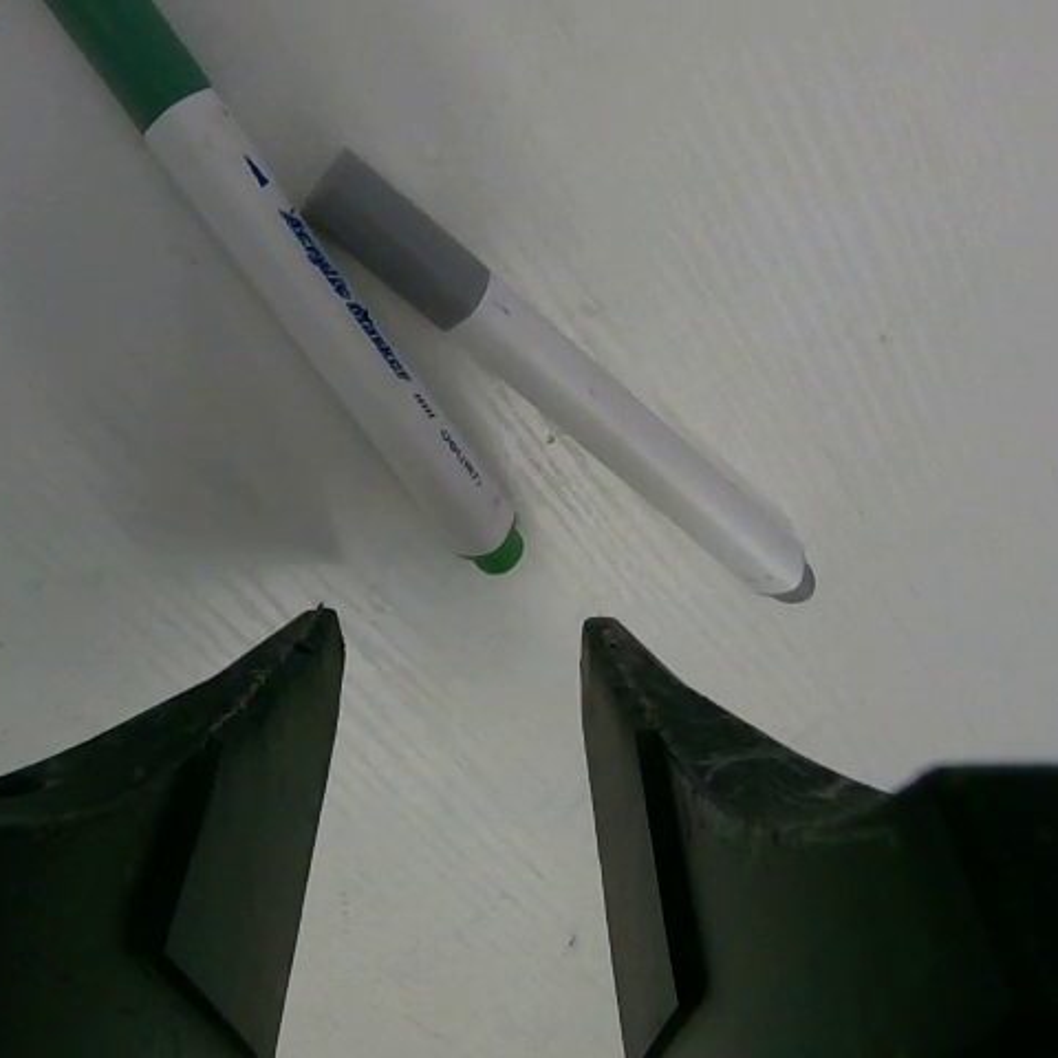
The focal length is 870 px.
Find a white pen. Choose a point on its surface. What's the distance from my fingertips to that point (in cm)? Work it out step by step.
Where the fingertips would meet: at (457, 635), depth: about 14.9 cm
White pen: at (355, 208), depth: about 13.3 cm
Ahead = object depth - fingertip depth = 13.3 - 14.9 = -1.6 cm
Right of the fingertips: about -1.5 cm
Down from the fingertips: about -6.7 cm
Total distance = sqrt(ahead^2 + right^2 + down^2) = sqrt((-1.6)^2 + (-1.5)^2 + (-6.7)^2) = 7.0 cm
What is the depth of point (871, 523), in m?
0.184
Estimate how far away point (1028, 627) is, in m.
0.204
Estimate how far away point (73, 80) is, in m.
0.126
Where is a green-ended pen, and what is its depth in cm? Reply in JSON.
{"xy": [124, 38], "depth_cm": 11.8}
